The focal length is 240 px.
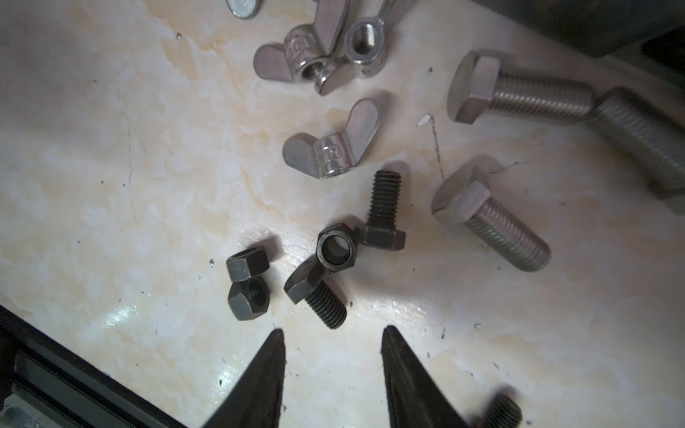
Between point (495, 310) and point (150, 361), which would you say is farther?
point (150, 361)

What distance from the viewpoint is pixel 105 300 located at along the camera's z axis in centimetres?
17.1

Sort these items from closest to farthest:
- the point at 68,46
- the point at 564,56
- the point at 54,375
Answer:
the point at 564,56
the point at 68,46
the point at 54,375

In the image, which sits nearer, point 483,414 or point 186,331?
point 483,414

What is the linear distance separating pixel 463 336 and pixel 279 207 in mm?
118

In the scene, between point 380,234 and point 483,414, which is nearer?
point 380,234

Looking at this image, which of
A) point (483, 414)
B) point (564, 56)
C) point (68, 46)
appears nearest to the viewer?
point (564, 56)

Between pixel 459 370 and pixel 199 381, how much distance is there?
164 mm

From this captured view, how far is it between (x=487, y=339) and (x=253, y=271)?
125 millimetres

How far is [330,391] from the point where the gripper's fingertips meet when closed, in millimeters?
71

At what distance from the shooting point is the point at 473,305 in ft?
0.405

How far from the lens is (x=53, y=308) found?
18.2cm

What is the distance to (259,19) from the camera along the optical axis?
0.128 m

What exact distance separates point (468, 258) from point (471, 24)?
0.102 m

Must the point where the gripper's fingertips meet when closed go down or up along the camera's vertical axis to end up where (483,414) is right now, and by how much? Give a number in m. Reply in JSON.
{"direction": "down", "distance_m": 0.052}

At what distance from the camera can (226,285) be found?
0.150m

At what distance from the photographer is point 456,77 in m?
0.107

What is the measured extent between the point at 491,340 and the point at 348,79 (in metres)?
0.142

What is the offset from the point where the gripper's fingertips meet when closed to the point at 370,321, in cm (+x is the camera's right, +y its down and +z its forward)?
(1.9, 0.8, 3.9)

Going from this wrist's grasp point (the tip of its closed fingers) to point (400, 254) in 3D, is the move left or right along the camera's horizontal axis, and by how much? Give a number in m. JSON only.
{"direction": "right", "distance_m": 0.034}

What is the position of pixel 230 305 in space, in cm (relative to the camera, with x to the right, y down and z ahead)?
(-5.6, 4.8, 12.7)

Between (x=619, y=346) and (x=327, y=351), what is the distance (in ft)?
0.470

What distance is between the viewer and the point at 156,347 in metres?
0.167

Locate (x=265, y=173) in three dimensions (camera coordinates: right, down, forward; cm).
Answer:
(-4.0, -1.9, 13.7)

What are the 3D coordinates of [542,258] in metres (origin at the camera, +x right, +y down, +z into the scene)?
(0.090, 0.020, 0.104)

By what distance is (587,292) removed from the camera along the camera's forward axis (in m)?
0.113

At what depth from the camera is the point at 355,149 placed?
11.1 cm
